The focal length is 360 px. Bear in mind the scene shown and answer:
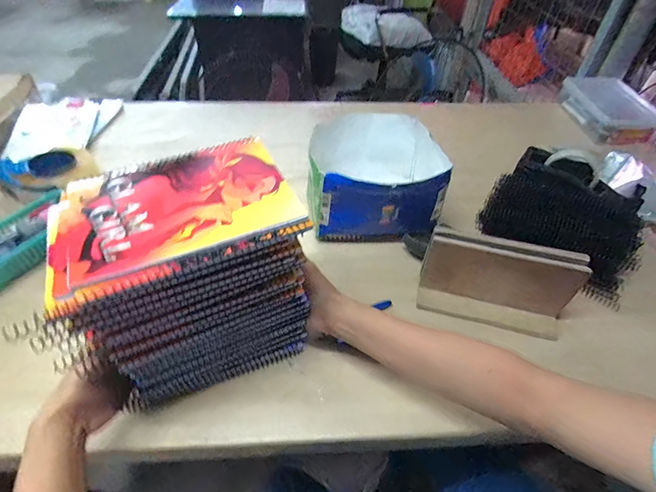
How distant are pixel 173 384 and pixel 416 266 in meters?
0.389

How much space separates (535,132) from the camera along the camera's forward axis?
3.352 feet

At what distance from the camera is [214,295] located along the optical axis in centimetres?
33.7

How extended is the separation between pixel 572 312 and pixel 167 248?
22.82 inches

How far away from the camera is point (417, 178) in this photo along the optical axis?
745 mm

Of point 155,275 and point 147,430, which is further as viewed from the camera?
point 147,430

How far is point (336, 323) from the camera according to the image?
0.422m

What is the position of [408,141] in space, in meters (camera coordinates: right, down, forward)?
(0.158, -0.203, 0.699)

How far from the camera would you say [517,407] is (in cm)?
33.9

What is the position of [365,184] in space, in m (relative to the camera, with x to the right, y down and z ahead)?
(0.055, -0.089, 0.521)

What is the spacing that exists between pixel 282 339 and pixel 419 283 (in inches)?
9.15

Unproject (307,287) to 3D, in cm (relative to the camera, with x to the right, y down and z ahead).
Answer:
(-2.4, 4.9, 42.4)

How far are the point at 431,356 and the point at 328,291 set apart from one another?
0.444 ft

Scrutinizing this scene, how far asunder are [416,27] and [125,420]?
9.074 feet

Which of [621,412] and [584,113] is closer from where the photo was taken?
[621,412]

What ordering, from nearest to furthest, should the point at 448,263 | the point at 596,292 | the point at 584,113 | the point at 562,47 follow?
1. the point at 448,263
2. the point at 596,292
3. the point at 584,113
4. the point at 562,47

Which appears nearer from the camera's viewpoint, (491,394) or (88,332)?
(88,332)

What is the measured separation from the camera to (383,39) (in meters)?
2.454

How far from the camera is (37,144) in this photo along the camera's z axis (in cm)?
81.8

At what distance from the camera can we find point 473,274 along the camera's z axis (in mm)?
511

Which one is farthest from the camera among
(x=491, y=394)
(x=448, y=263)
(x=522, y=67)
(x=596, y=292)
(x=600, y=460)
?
(x=522, y=67)

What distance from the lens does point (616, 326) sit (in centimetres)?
55.0

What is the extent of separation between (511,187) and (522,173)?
36 millimetres
